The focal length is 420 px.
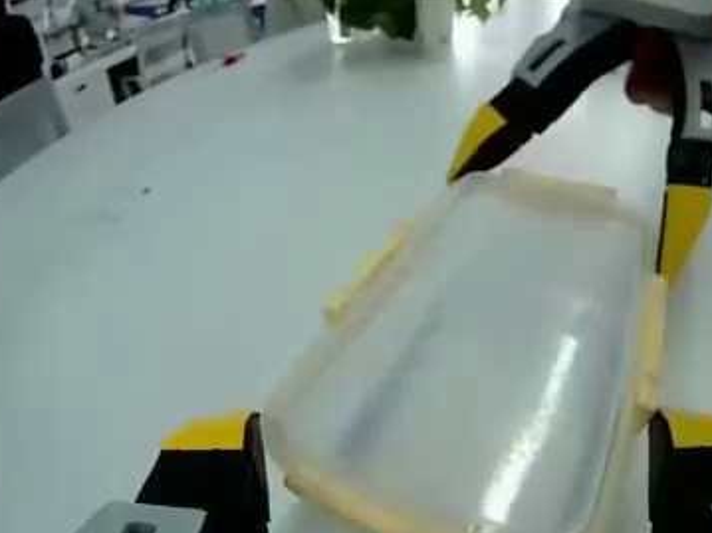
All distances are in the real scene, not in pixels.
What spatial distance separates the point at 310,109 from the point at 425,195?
282mm

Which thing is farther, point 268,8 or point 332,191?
point 268,8

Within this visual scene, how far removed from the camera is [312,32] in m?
1.115

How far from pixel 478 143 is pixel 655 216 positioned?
6.86 inches

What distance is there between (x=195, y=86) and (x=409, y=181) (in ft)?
2.264

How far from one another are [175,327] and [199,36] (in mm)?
2852

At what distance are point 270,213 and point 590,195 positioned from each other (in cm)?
25.4

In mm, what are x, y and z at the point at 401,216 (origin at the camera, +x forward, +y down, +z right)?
(318, -38, 35)

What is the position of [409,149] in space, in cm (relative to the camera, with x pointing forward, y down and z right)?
(40.3, -11.5, 5.1)

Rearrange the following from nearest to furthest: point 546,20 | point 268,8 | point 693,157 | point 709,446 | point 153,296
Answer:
point 709,446 → point 693,157 → point 153,296 → point 546,20 → point 268,8

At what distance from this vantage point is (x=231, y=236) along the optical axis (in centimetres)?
33.7

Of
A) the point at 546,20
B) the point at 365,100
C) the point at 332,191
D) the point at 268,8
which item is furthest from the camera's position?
the point at 268,8

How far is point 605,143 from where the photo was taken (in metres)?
0.361

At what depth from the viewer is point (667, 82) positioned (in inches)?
6.58

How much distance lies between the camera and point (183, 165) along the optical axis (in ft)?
1.559

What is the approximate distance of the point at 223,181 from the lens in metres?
0.419

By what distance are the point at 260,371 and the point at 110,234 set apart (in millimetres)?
263

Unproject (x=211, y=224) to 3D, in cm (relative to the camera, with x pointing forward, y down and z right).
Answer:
(35.6, -3.3, -12.9)

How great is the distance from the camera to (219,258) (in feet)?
1.040

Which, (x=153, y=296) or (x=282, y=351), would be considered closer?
(x=282, y=351)

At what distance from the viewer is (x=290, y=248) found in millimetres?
312

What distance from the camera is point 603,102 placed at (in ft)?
1.455

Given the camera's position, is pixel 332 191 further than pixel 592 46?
Yes
